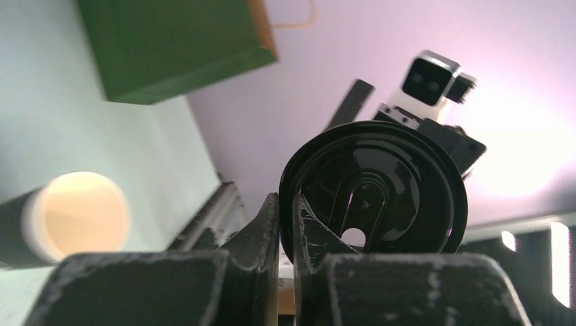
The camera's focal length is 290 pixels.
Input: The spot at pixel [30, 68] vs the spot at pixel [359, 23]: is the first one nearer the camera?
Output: Yes
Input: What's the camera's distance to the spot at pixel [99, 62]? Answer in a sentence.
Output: In camera coordinates, the spot at pixel [99, 62] has a depth of 45.6 centimetres.
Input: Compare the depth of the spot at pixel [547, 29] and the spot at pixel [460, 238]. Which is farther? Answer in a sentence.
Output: Of the spot at pixel [547, 29] and the spot at pixel [460, 238], the one farther from the camera is the spot at pixel [547, 29].
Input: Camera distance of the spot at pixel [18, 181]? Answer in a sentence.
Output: Along the camera's viewing axis, the spot at pixel [18, 181] is 31.5 centimetres out.
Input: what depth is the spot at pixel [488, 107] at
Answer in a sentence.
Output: Along the camera's viewing axis, the spot at pixel [488, 107] is 70.4 centimetres out.
